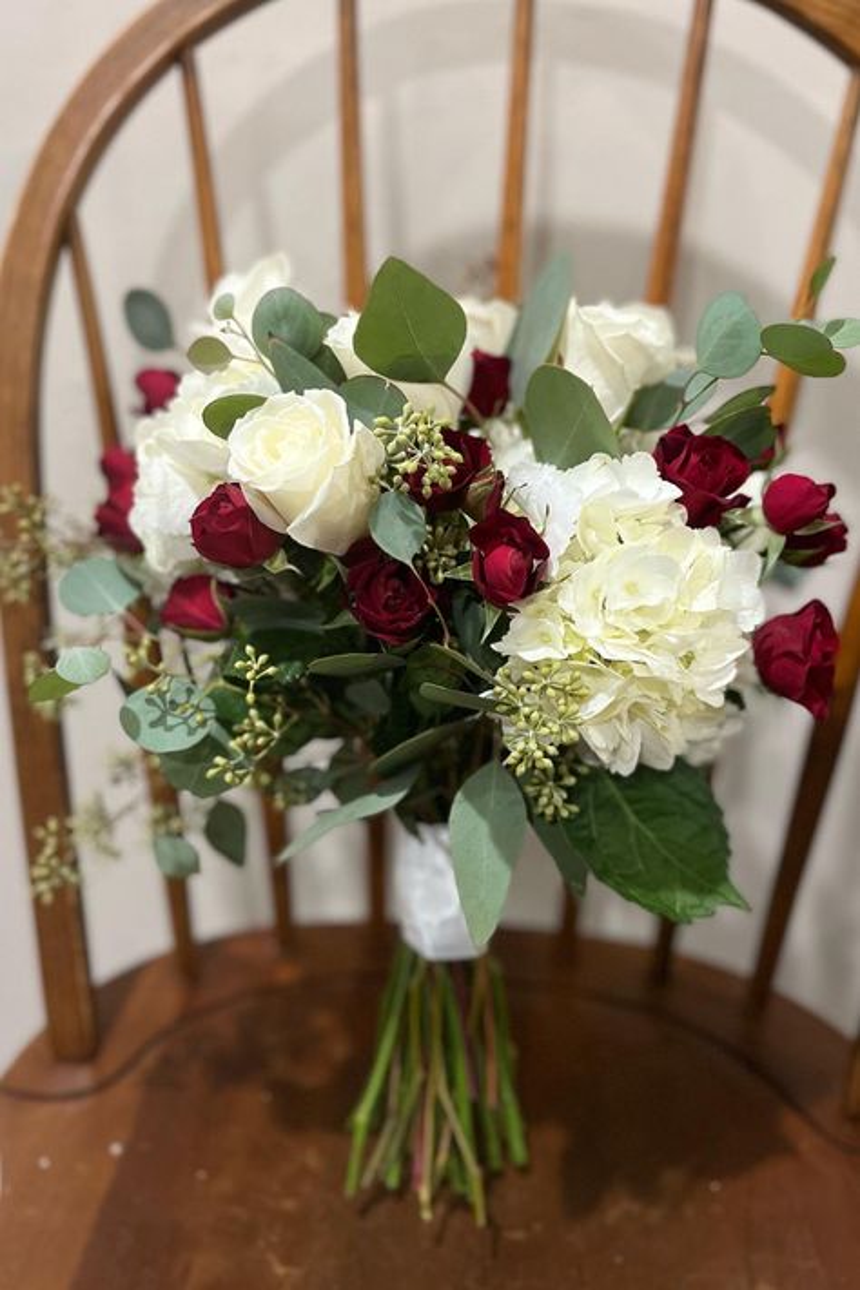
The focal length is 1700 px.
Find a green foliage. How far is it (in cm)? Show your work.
Pixel: (487, 844)
Edge pixels: (478, 944), (492, 761)
Span in the image = sqrt((492 - 478)**2 + (944 - 761)**2) = 184 px
Real span ~ 9.5 cm
Depth = focal length * real span / span in the image = 1700 * 9.5 / 184 = 87.8 cm
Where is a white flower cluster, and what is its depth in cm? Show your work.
Pixel: (632, 612)
Edge pixels: (585, 463), (686, 757)
Span in the image = sqrt((686 - 585)**2 + (757 - 463)**2) = 311 px
Real span ~ 15.3 cm
Depth = focal length * real span / span in the image = 1700 * 15.3 / 311 = 83.6 cm
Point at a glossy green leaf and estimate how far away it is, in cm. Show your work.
Pixel: (409, 325)
Edge pixels: (385, 262), (430, 380)
Span in the image = sqrt((430 - 385)**2 + (380 - 262)**2) = 126 px
Real span ~ 6.3 cm
Depth = focal length * real span / span in the image = 1700 * 6.3 / 126 = 85.0 cm
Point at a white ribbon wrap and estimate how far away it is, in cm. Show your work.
Pixel: (430, 897)
Edge pixels: (418, 826), (445, 962)
Span in the image = sqrt((445 - 418)**2 + (962 - 826)**2) = 139 px
Real span ~ 8.4 cm
Depth = focal length * real span / span in the image = 1700 * 8.4 / 139 = 102.7 cm
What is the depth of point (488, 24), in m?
1.210
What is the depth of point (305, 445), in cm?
81.2
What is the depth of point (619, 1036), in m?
1.210
